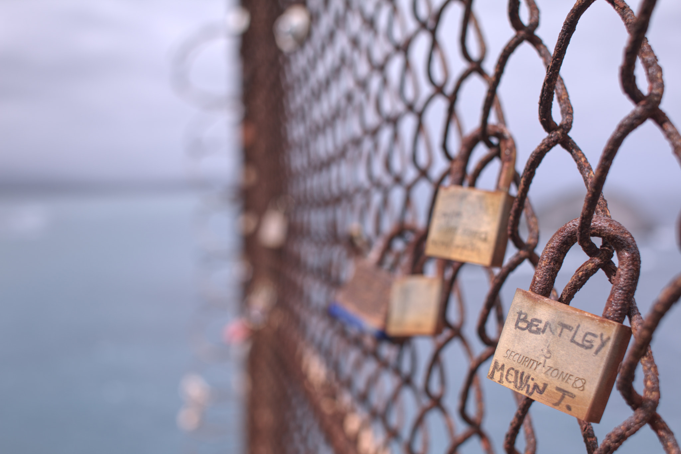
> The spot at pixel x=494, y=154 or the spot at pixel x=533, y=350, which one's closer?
The spot at pixel x=533, y=350.
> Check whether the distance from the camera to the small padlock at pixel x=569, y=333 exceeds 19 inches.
No.
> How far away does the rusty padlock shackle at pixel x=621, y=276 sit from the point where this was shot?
8.0 inches.
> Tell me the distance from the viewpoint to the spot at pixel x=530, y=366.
8.4 inches.
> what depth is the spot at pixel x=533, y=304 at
8.4 inches.
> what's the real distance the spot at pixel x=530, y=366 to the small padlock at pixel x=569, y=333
0.7 inches.
